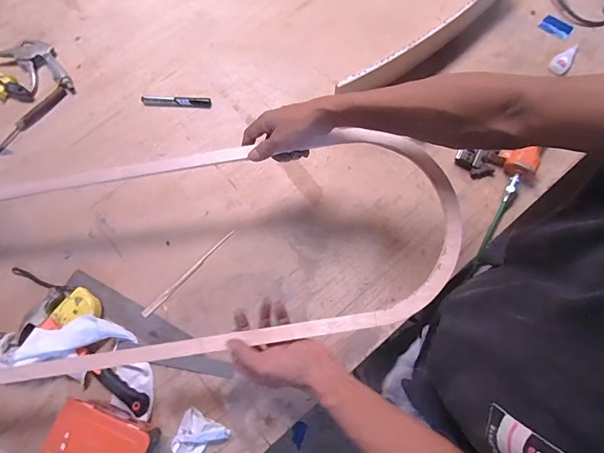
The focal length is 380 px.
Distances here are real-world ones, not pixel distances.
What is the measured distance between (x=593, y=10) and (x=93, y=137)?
1.097 m

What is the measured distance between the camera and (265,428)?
62.1cm

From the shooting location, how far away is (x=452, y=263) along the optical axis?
1.721ft

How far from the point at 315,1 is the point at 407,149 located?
0.502 m

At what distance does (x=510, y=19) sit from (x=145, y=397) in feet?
3.424

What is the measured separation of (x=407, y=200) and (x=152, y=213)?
486 mm

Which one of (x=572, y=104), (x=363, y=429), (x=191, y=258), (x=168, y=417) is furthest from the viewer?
(x=191, y=258)

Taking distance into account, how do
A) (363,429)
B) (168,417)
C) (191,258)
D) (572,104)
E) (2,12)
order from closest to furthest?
(572,104) → (363,429) → (168,417) → (191,258) → (2,12)

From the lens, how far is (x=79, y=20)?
2.711 ft

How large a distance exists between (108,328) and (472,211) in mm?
671

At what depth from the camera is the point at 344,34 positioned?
2.695 feet

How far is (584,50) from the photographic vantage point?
78.2 centimetres

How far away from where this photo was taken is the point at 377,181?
2.370 ft

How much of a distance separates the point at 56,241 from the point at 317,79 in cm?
60.2

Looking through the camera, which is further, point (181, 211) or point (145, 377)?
point (181, 211)

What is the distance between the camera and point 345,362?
65.5cm

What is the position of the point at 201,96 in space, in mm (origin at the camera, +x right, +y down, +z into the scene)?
(-210, -274, 788)

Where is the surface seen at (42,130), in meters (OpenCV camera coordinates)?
(-0.518, -0.193, 0.763)

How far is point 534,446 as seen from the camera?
26.7cm

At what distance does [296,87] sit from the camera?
2.613ft

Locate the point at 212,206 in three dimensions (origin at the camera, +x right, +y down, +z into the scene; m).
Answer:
(-0.171, -0.039, 0.729)

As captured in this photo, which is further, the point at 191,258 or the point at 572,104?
the point at 191,258

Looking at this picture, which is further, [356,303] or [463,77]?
[356,303]
